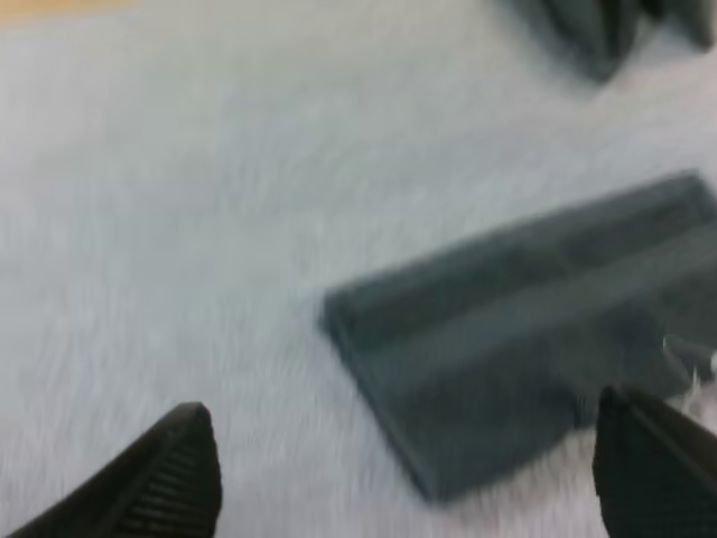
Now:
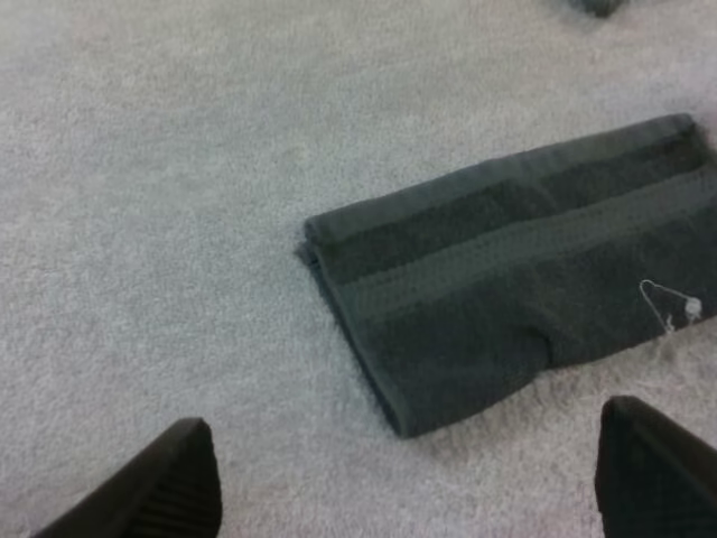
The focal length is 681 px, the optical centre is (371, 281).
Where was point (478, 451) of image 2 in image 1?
[510, 516]
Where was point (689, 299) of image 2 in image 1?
[714, 351]
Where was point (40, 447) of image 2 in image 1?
hidden
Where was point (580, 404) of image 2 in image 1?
hidden
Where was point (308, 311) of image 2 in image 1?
[331, 381]
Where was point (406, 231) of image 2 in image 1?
[424, 298]
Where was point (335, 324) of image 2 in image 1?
[358, 394]
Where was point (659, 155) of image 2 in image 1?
[670, 212]
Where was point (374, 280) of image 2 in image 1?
[395, 348]
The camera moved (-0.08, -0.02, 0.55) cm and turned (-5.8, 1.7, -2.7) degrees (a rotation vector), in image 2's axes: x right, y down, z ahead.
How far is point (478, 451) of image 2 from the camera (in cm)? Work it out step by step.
Match in image 1: (510, 516)
Lens distortion: small
With the camera's turn undone = (510, 516) rotated by (5.8, -1.7, 2.7) degrees = (476, 446)
Shift in y = 446 - 451 = -5 px, too small to triangulate
Depth by eye ≈ 33.9 cm
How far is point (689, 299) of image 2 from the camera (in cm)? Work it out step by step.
Match in image 1: (714, 351)
Lens distortion: small
With the camera's turn undone = (714, 351) rotated by (5.8, -1.7, 2.7) degrees = (685, 297)
Shift in x = 685 - 689 = -4 px, too small to triangulate
Depth by eye ≈ 38.4 cm
